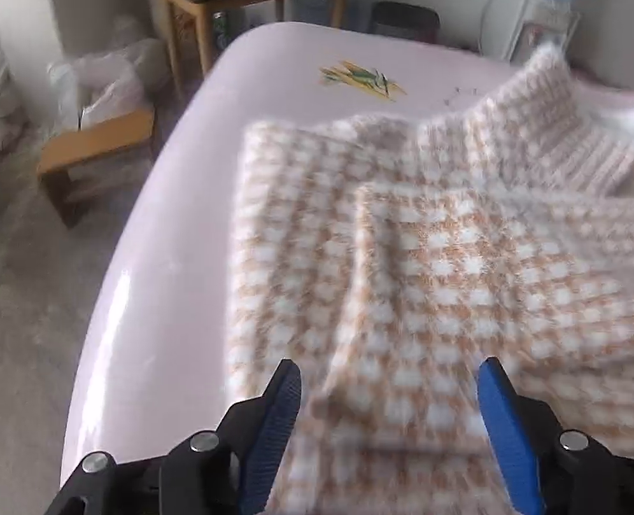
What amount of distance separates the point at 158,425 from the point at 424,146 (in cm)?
20.2

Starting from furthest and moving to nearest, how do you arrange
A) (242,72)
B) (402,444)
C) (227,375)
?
1. (242,72)
2. (227,375)
3. (402,444)

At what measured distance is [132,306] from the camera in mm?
179

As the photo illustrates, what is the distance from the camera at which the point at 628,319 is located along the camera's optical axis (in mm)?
114

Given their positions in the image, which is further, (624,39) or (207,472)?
(624,39)

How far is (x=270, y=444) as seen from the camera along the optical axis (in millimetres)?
86

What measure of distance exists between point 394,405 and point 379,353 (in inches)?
0.72

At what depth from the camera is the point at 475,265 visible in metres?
0.14

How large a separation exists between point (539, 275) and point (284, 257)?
10.4cm

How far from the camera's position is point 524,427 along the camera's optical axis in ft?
0.23

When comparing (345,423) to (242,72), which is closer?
(345,423)

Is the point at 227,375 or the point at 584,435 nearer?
the point at 584,435

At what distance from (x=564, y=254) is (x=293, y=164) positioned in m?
0.13

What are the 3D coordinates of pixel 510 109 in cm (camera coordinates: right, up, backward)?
(12.2, 9.8, -21.9)

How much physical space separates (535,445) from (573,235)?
0.415 feet

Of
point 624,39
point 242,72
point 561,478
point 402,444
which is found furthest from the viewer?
point 624,39

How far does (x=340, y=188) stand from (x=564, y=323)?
11.2 centimetres

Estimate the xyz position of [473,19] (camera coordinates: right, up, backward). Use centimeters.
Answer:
(59.9, 100.3, -131.0)

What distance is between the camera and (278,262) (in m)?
0.16

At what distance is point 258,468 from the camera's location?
7.6 cm

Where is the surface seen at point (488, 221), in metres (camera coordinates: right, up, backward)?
(0.074, 0.016, -0.159)

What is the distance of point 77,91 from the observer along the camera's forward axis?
0.94 m

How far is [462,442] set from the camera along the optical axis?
108 millimetres
